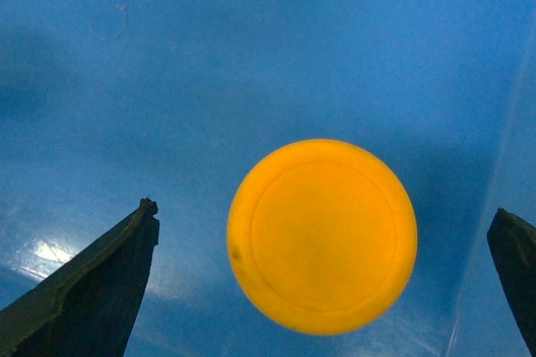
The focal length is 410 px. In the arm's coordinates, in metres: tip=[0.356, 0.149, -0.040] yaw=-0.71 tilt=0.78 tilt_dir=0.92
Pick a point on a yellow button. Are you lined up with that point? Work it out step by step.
Yellow button: pixel (322, 234)
Where the gripper would land if lowered straight down: (321, 222)
Gap right in the image ≈ 0.000 m
Gap up in the image ≈ -0.003 m
Image right, in the arm's axes = (cos(yaw), sin(yaw)) = (cos(-0.71), sin(-0.71)) = (0.758, -0.652)
Image up, in the arm's axes = (-sin(yaw), cos(yaw)) = (0.652, 0.758)
Move = gap right × image right + gap up × image up = 0.000 × (0.758, -0.652) + (-0.003) × (0.652, 0.758) = (-0.002, -0.002) m
New position = tip + move = (0.356, 0.149) + (-0.002, -0.002) = (0.354, 0.147) m
Length of the move = √((-0.002)² + (-0.002)²) = 0.003 m
Lined up (within 0.02 m)? 0.003 < 0.02, so yes
